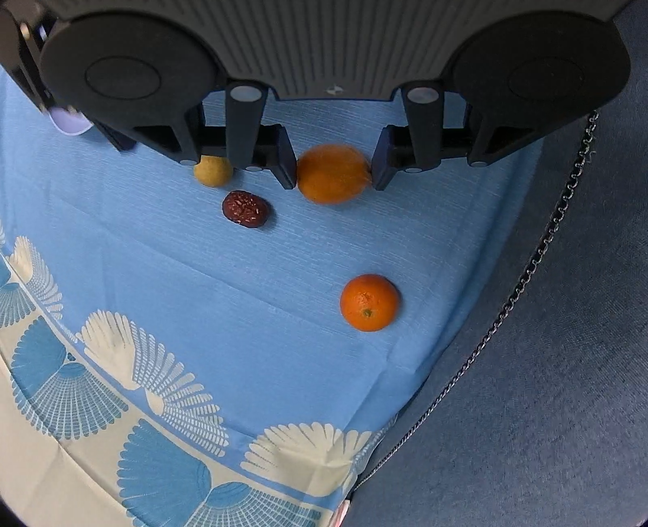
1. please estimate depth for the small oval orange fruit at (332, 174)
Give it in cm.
The depth is 14.3 centimeters.
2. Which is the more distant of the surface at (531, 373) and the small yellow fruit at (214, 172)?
The small yellow fruit at (214, 172), it's more distant.
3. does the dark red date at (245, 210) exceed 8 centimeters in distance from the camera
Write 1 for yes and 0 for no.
1
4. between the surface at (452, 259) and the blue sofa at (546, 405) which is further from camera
The surface at (452, 259) is farther.
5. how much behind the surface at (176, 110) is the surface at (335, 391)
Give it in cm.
I'd say 19.8 centimeters.
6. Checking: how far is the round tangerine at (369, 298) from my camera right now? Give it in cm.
18.8 centimeters.
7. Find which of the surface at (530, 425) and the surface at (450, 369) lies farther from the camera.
The surface at (450, 369) sits farther back.
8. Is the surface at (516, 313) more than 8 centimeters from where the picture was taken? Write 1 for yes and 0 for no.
1
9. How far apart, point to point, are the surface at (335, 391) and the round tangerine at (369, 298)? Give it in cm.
About 12.3 centimeters.
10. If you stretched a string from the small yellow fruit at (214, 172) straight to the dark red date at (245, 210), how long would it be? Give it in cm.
They're about 3.4 centimeters apart.
